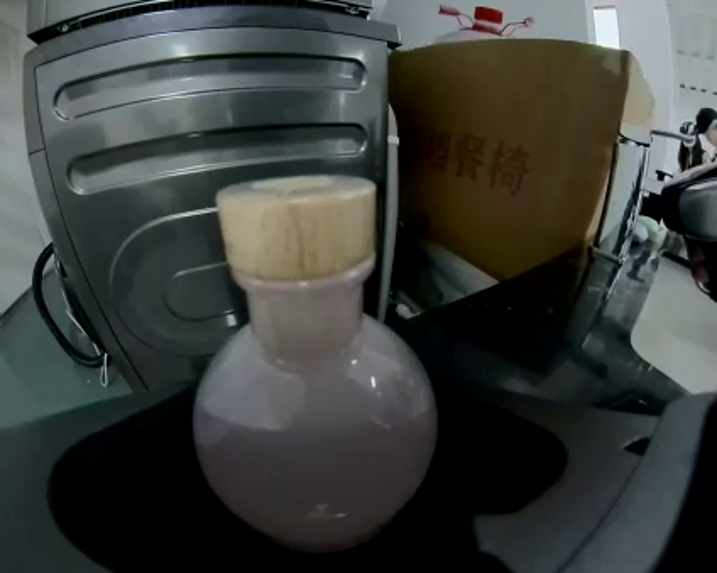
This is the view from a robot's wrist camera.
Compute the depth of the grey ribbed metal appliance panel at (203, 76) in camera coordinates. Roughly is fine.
20 centimeters

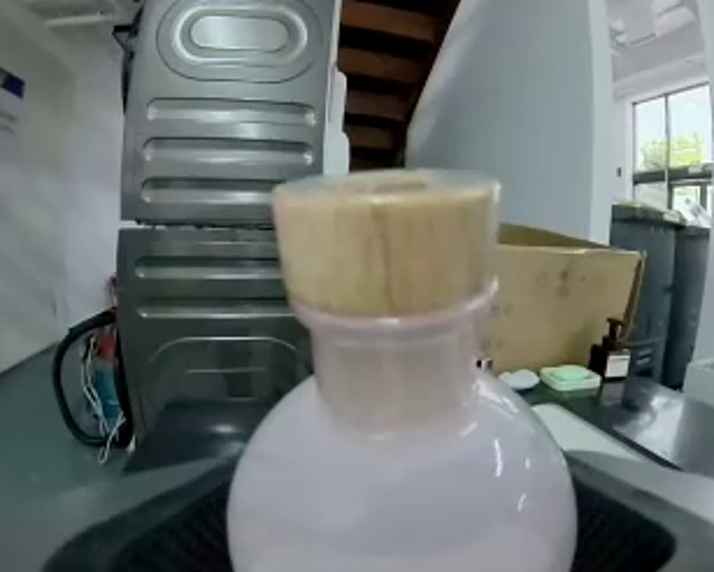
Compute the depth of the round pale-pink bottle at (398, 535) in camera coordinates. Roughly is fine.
6 centimeters

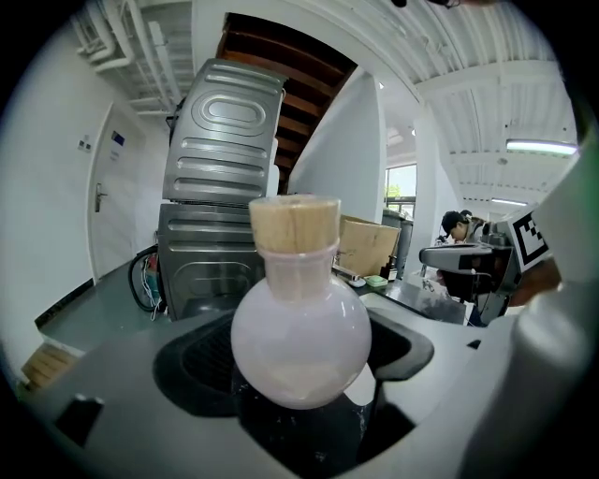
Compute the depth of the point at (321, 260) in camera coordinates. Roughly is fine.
6 centimeters

